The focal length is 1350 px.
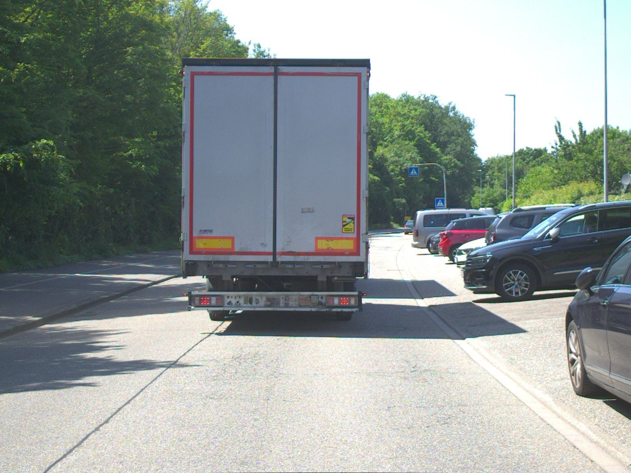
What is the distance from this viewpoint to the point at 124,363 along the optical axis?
14884 mm

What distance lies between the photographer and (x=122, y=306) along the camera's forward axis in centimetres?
2662

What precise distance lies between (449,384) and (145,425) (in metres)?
3.74

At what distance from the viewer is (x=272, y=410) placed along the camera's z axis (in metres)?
11.0

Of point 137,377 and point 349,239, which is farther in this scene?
point 349,239

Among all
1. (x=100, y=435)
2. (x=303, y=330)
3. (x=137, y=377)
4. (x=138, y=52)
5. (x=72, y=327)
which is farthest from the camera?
(x=138, y=52)

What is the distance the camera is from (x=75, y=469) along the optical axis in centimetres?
839

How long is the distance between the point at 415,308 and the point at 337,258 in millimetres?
4547

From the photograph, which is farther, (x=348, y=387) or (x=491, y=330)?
(x=491, y=330)

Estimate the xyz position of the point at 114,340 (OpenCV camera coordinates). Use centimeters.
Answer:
(-268, 139, 1808)

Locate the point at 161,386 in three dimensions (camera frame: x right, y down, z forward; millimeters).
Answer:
(-1432, 1389, 12603)

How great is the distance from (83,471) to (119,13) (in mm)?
43318

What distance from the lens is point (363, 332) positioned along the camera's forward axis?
60.9 ft

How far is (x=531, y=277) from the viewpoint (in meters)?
24.2

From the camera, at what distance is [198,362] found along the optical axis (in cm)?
1481

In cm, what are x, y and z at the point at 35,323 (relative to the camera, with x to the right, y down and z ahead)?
(-442, 137, 2133)

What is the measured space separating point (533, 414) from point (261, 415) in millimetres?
2205

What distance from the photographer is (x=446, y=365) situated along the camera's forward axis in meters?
14.7

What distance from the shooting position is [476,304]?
24.5 meters

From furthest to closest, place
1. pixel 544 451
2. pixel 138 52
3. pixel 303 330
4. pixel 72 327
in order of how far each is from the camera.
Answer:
pixel 138 52
pixel 72 327
pixel 303 330
pixel 544 451

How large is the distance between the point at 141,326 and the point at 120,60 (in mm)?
30492

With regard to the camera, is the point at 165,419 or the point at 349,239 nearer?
the point at 165,419

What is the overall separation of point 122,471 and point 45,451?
112 cm
